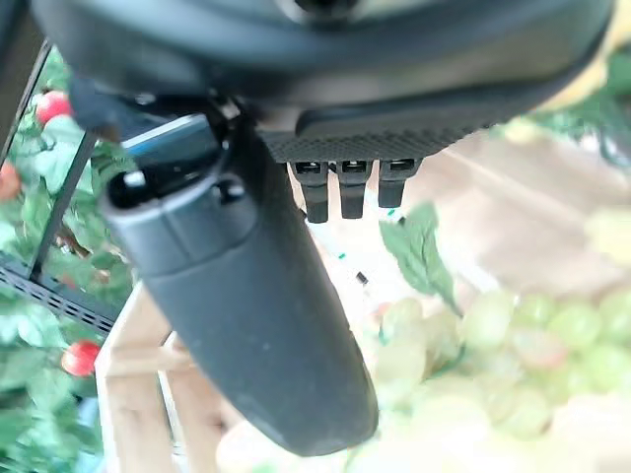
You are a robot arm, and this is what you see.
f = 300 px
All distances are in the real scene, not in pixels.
Estimate the distance that separates the spot at pixel column 392, row 187 and the spot at pixel column 355, row 166. The spot at pixel column 392, row 187 and the spot at pixel column 355, row 166 are 2.5 cm apart.
Identify the one closer to the camera: the spot at pixel column 269, row 133 or the spot at pixel column 392, row 187. Of the spot at pixel column 269, row 133 and the spot at pixel column 392, row 187, the one in front from the camera's view is the spot at pixel column 269, row 133.
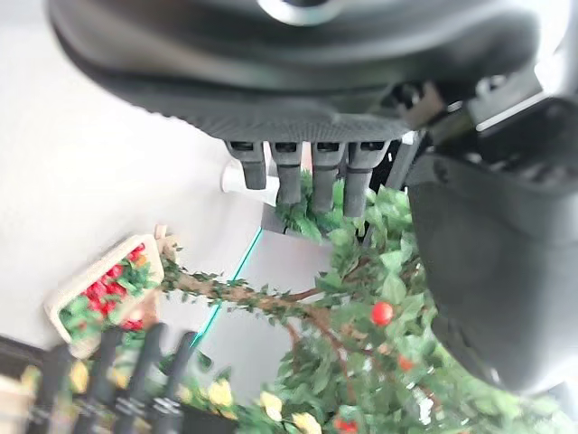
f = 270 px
Estimate the distance that separates the spot at pixel column 532, row 213 and the spot at pixel column 147, row 231. The spot at pixel column 532, row 213 and the spot at pixel column 147, row 231 are 146.5 cm apart.
Identify the one closer to the camera: the spot at pixel column 435, row 245 or the spot at pixel column 532, row 213. Of the spot at pixel column 435, row 245 and the spot at pixel column 532, row 213, the one in front from the camera's view is the spot at pixel column 532, row 213.
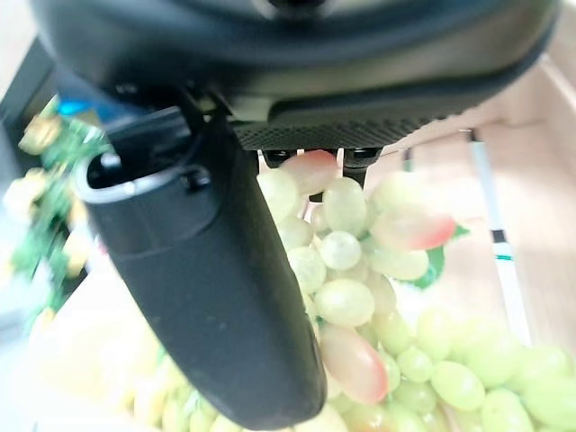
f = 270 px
Estimate the distance that separates the spot at pixel column 243, row 318 and the spot at pixel column 121, row 252. The spot at pixel column 243, row 318 and the spot at pixel column 121, row 252 are 3.5 cm apart.
Identify the one closer to the camera: the spot at pixel column 279, row 382 or the spot at pixel column 194, row 22. Of the spot at pixel column 279, row 382 and the spot at pixel column 194, row 22, the one in front from the camera's view is the spot at pixel column 194, row 22.
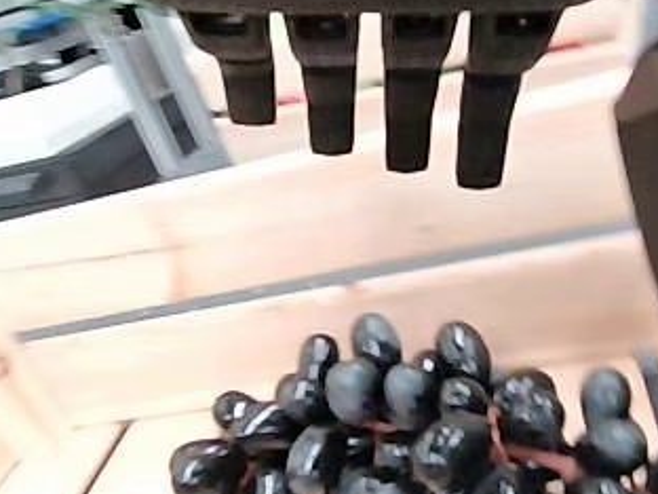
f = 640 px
Estimate the distance that separates the spot at pixel column 292, row 438 and the spot at pixel column 433, row 324. The spot at pixel column 292, row 438 and the spot at pixel column 433, row 324 are 8.8 cm apart.
Identify the one closer to the camera: the spot at pixel column 123, row 279 or the spot at pixel column 532, row 465. Of the spot at pixel column 123, row 279 and the spot at pixel column 532, row 465, the one in front from the camera's view is the spot at pixel column 532, row 465.
